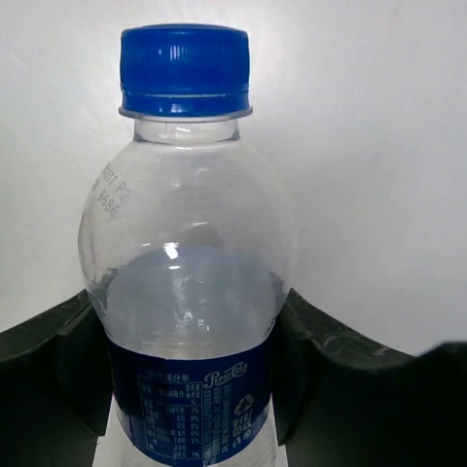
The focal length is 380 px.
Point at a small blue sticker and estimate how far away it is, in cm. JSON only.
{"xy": [191, 413], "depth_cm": 9.8}
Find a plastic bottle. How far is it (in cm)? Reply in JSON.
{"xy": [187, 242], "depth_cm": 9.4}
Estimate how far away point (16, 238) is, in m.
0.25
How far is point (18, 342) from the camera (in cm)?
7.8
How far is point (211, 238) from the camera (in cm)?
9.4
